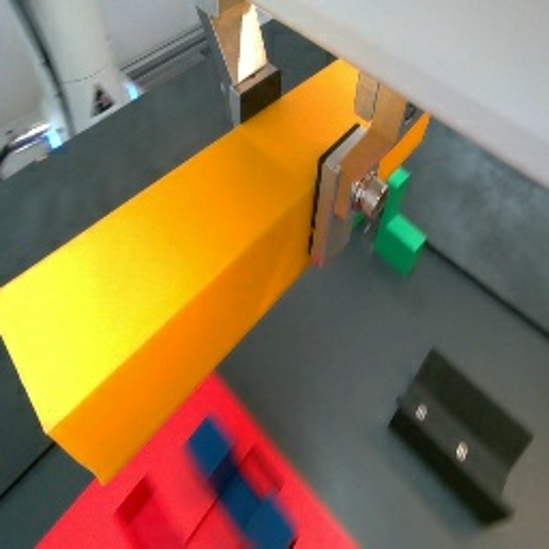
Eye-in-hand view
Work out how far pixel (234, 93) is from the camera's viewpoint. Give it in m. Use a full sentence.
In this image, the depth of pixel (234, 93) is roughly 0.144 m.

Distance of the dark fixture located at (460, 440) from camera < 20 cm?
No.

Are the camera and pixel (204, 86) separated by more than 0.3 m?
Yes.

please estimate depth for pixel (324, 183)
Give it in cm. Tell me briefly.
The range from the camera to pixel (324, 183) is 12.7 cm.

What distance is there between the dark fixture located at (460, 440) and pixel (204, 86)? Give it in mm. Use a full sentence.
In the real scene, the dark fixture located at (460, 440) and pixel (204, 86) are separated by 474 mm, point to point.

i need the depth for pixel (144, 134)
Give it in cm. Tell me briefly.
Measured from the camera, pixel (144, 134) is 43.3 cm away.

